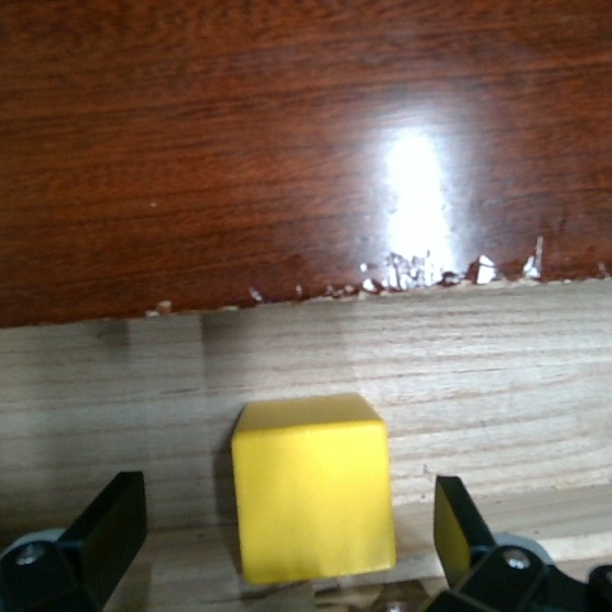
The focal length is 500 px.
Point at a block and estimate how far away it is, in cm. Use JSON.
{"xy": [311, 458], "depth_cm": 15.5}
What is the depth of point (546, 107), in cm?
12.2
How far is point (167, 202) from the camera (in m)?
0.12
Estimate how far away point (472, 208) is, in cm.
12.0
